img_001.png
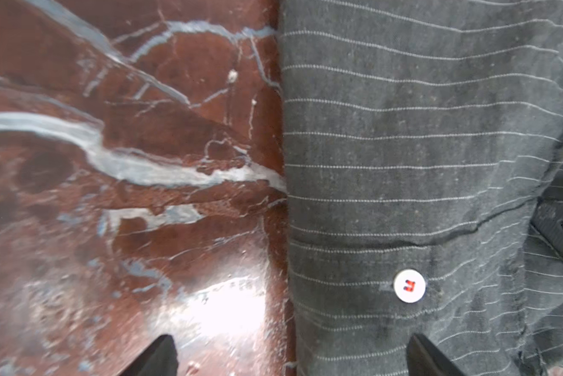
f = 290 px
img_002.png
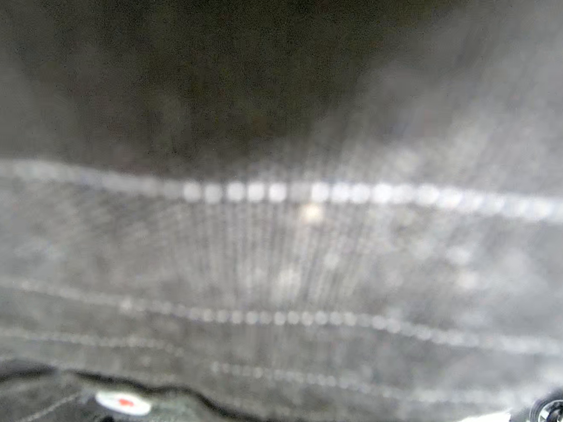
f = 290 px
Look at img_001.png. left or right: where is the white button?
Right
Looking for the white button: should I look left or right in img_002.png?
Left
